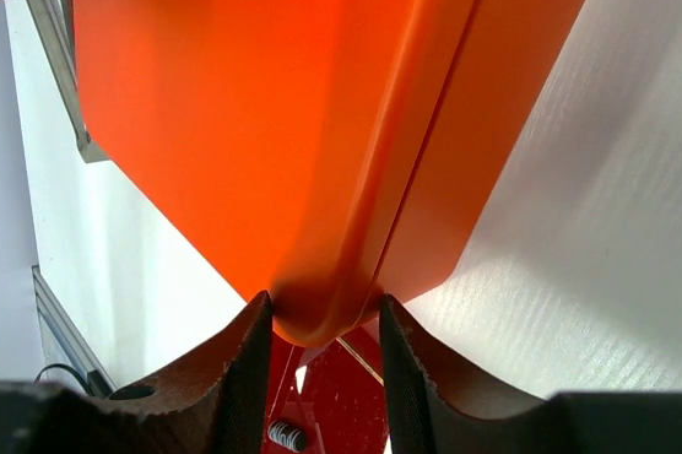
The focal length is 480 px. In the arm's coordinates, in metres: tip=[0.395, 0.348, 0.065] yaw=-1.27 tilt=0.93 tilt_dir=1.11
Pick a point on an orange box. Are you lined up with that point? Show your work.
Orange box: pixel (319, 113)
Where the gripper would land if lowered vertically: (327, 306)
Offset right in the picture ~ 0.014 m
Offset up in the picture ~ 0.058 m
Picture right, in the arm's axes = (cos(yaw), sin(yaw)) = (cos(-1.27), sin(-1.27)) = (0.296, -0.955)
Picture up, in the arm's axes = (-sin(yaw), cos(yaw)) = (0.955, 0.296)
Move = offset right * picture right + offset up * picture up = 0.014 * (0.296, -0.955) + 0.058 * (0.955, 0.296) = (0.060, 0.004) m
New position = tip + move = (0.395, 0.348) + (0.060, 0.004) = (0.455, 0.352) m
Length of the move = sqrt(0.060**2 + 0.004**2) = 0.060 m
Lined up (within 0.02 m)? 0.060 >= 0.02, so no
